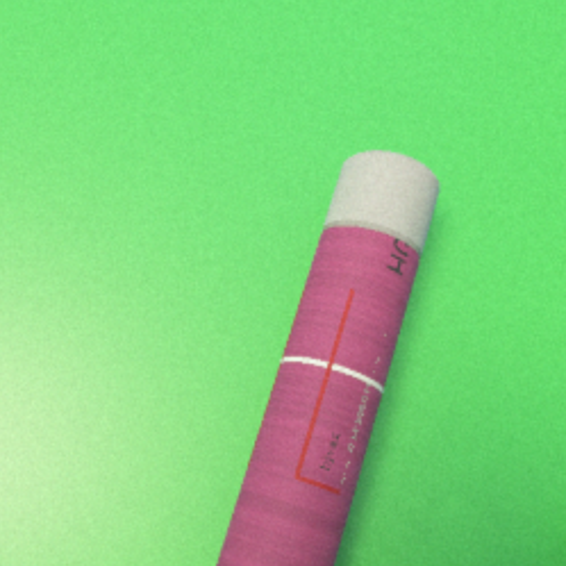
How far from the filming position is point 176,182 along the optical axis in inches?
5.37

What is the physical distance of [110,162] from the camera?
0.14 m

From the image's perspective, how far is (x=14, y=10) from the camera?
143mm

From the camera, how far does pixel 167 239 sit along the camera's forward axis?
0.437ft

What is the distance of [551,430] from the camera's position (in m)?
0.13

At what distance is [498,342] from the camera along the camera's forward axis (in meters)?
0.13

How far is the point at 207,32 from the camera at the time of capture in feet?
0.48

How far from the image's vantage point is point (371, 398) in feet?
0.38

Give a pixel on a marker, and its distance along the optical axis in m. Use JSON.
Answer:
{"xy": [294, 496], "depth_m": 0.108}
